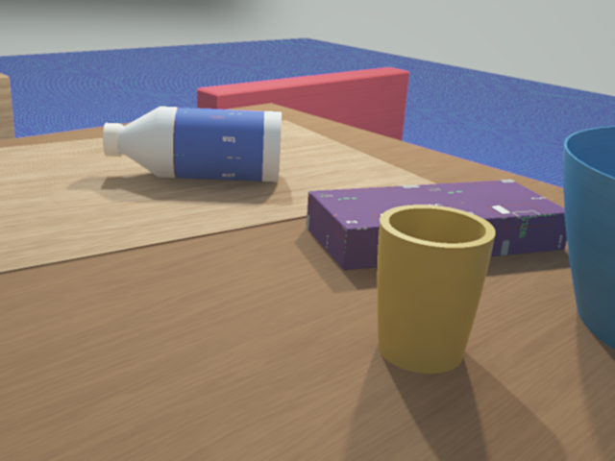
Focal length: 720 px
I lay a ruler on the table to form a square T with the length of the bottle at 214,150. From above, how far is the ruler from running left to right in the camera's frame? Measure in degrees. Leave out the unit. 86
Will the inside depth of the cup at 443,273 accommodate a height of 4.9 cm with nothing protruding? yes
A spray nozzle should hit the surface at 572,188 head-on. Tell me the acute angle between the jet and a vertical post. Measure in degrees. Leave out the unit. 79
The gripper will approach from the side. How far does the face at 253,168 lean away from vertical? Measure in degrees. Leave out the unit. 24
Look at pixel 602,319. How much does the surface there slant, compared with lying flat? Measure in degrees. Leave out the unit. 72
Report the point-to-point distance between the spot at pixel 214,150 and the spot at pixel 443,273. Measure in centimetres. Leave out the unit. 32.5
